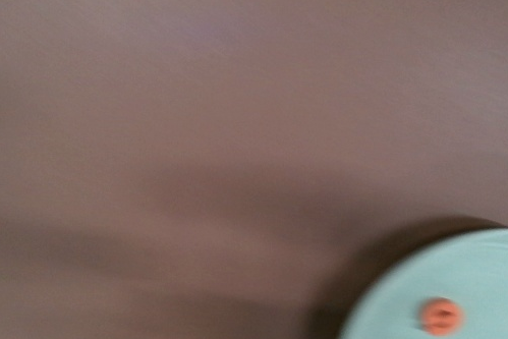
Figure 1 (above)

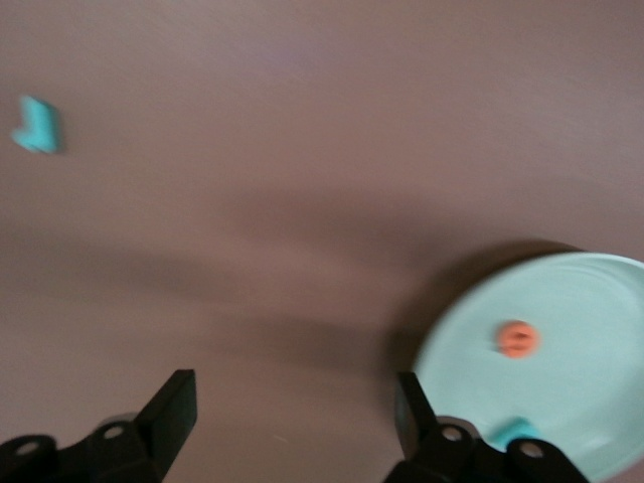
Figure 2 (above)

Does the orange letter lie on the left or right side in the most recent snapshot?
right
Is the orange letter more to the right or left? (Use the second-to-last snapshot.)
right
